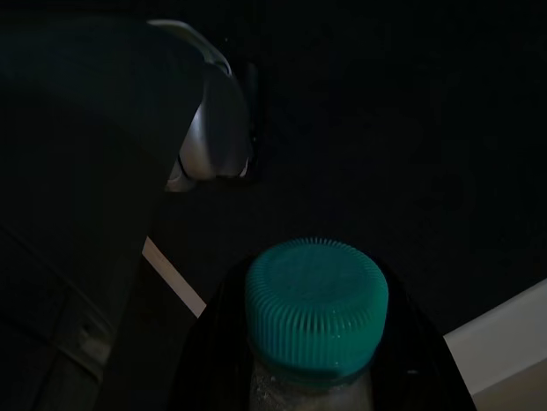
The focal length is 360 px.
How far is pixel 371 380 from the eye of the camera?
6.8 centimetres

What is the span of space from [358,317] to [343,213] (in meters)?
0.548

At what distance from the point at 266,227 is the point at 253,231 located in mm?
24

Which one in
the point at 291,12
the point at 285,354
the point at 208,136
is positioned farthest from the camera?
the point at 291,12

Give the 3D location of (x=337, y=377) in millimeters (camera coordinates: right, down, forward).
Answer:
(12, 31, 64)

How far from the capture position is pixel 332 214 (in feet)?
1.977

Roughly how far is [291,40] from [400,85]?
0.591ft

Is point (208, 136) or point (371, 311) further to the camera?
point (208, 136)

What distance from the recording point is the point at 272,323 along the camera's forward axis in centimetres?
6.3

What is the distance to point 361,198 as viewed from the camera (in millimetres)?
594

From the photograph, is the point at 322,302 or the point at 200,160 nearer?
the point at 322,302

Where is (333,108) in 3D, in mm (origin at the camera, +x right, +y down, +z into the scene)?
(94, -151, 557)

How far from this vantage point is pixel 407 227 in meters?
0.599

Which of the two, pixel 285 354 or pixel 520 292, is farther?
pixel 520 292

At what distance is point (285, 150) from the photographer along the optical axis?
0.576 meters

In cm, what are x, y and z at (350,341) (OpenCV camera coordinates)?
(1.4, 2.4, 6.3)

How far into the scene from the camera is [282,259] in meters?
0.074

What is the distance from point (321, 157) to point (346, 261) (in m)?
0.517

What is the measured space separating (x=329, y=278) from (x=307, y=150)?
519 mm

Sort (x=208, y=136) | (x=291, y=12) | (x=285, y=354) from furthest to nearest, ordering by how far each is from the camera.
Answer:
(x=291, y=12)
(x=208, y=136)
(x=285, y=354)

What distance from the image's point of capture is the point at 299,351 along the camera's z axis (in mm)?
63

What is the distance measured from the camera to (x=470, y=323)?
24.13 inches
